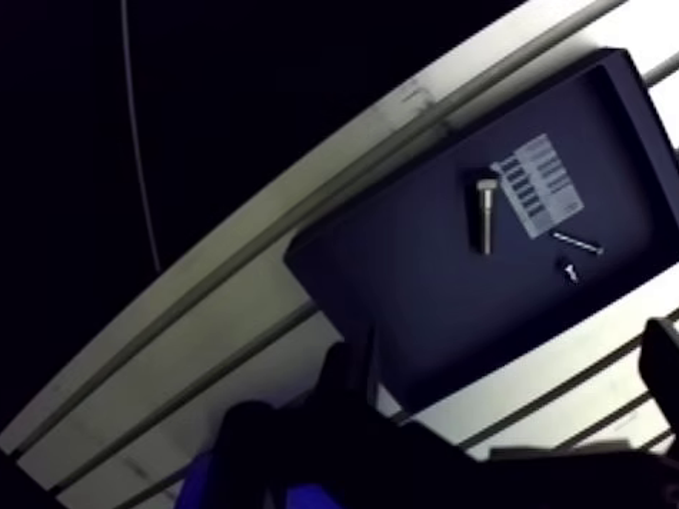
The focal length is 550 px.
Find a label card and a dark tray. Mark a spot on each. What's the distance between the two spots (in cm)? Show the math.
Label card: pixel (541, 183), depth ≈ 29.6 cm
Dark tray: pixel (383, 308), depth ≈ 32.5 cm
Gap across the image ≈ 11.3 cm
Depth gap = 32.5 − 29.6 = 2.9 cm
Straight-line distance = √(gap across the image² + depth gap²) = √(11.3² + 2.9²) = 11.7 cm
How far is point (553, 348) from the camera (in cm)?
34.9
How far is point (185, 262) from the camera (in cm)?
31.4
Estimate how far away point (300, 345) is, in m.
0.34
